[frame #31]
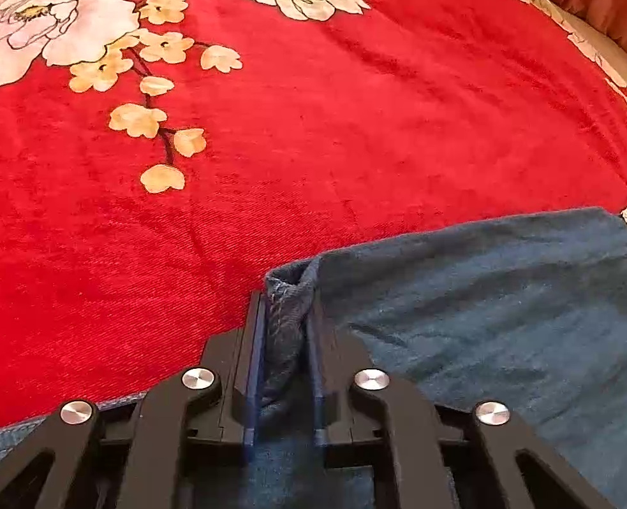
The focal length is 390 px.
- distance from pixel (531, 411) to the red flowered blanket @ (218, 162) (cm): 15.3
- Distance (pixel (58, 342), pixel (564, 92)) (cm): 35.9
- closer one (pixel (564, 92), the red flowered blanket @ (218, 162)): red flowered blanket @ (218, 162)
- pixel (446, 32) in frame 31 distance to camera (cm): 24.9
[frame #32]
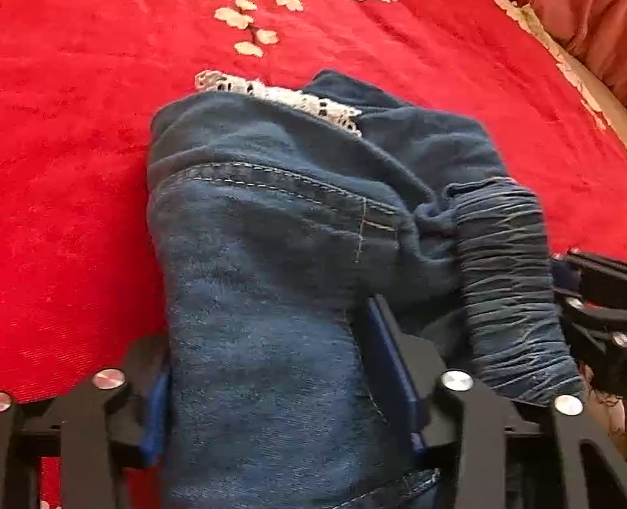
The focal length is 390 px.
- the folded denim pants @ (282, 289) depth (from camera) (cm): 10.2
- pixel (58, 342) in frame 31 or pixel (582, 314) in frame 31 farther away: pixel (582, 314) in frame 31
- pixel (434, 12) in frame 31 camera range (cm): 25.9
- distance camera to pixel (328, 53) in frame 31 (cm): 19.7
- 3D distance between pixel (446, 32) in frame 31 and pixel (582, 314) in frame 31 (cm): 21.9
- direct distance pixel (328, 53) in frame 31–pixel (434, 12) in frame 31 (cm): 13.5
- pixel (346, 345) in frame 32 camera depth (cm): 10.7
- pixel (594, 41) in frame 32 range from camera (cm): 49.3
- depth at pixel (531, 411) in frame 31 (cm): 12.3
